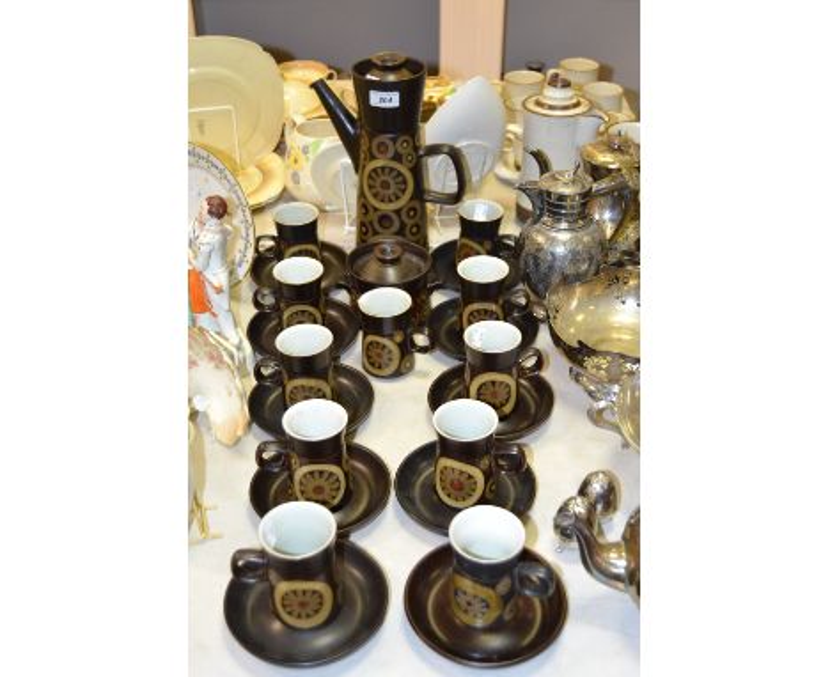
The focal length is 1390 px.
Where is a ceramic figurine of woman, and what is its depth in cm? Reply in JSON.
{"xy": [213, 275], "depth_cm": 177.0}
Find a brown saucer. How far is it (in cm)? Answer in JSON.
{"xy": [479, 638], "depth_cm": 148.2}
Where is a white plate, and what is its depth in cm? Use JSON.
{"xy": [236, 206], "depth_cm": 193.4}
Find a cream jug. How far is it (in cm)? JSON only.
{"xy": [554, 132], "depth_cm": 211.7}
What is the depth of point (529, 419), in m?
1.761
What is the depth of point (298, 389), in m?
1.719
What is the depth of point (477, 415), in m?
1.627
